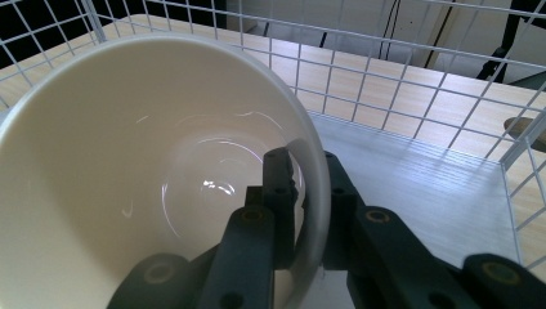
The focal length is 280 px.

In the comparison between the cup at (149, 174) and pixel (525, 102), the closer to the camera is the cup at (149, 174).
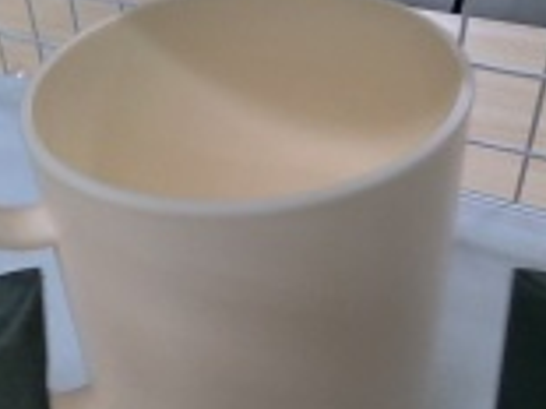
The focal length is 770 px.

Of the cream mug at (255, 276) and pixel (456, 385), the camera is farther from pixel (456, 385).
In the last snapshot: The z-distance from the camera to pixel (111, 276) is 5.2 in.
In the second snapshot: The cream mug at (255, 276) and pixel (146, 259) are 0.7 in apart.
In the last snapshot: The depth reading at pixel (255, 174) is 7.5 in.
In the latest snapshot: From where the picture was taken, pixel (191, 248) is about 4.7 in away.
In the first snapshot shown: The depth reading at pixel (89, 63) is 3.8 in.
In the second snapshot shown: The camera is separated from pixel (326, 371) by 5.5 in.
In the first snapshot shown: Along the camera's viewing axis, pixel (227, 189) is 6.1 in out.
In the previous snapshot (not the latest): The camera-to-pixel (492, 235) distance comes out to 6.3 in.
